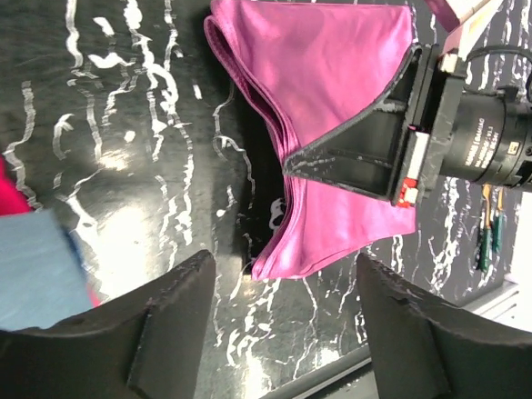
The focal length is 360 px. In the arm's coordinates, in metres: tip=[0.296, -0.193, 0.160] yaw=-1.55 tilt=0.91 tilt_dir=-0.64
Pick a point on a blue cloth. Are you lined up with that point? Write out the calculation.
Blue cloth: at (43, 282)
Spot straight below the gripper: (166, 207)
Offset right in the picture ~ -0.082 m
Offset up in the picture ~ -0.022 m
Picture right, in the arm's axes = (cos(yaw), sin(yaw)) = (cos(-1.55), sin(-1.55)) = (0.021, -1.000)
Picture up, in the arm's axes = (-sin(yaw), cos(yaw)) = (1.000, 0.021)
Move = offset right * picture right + offset up * picture up = -0.082 * (0.021, -1.000) + (-0.022) * (1.000, 0.021) = (-0.024, 0.082) m
Goal = tip + move = (0.296, -0.193) + (-0.024, 0.082) = (0.272, -0.111) m
Distance to move = sqrt((-0.024)**2 + 0.082**2) = 0.085 m
Lined up (within 0.02 m)? 0.085 >= 0.02, so no
